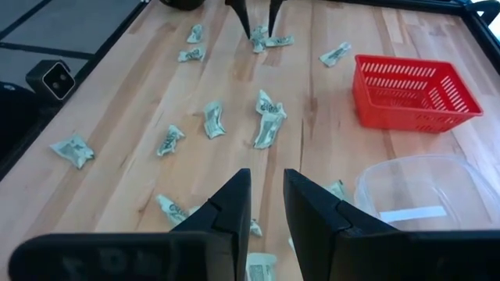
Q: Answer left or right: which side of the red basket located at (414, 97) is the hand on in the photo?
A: left
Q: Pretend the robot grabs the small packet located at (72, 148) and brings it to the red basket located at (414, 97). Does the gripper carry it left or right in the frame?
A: right
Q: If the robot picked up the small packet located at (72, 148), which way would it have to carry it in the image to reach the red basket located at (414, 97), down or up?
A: up
